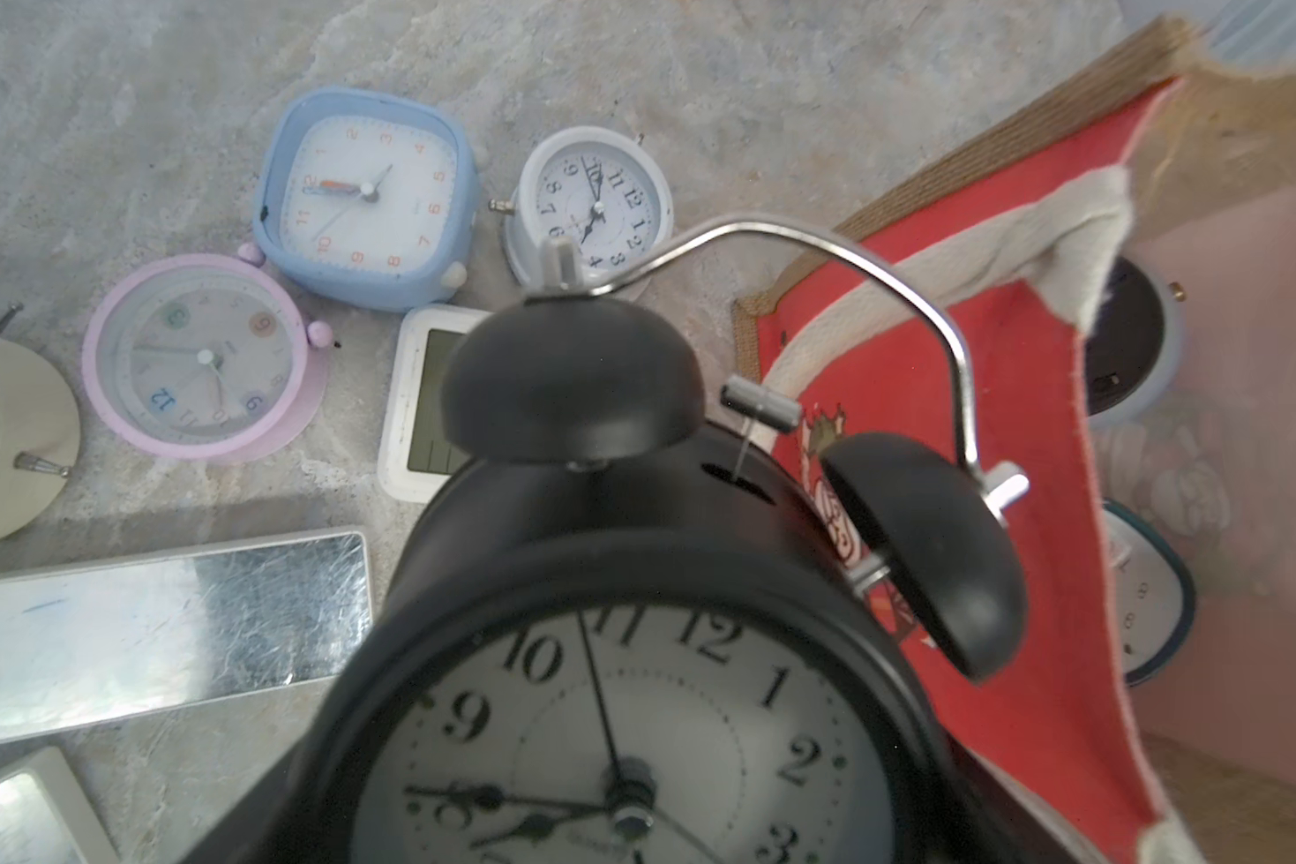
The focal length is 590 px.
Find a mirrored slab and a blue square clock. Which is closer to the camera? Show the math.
Mirrored slab: pixel (131, 632), depth ≈ 23.9 cm
Blue square clock: pixel (366, 201), depth ≈ 28.1 cm
Depths: 23.9 < 28.1
Closer: mirrored slab
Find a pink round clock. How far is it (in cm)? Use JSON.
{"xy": [199, 356], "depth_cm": 25.7}
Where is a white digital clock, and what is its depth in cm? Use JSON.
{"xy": [421, 406], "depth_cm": 27.6}
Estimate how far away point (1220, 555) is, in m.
0.269
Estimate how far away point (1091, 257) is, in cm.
12.5
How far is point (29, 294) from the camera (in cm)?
26.7
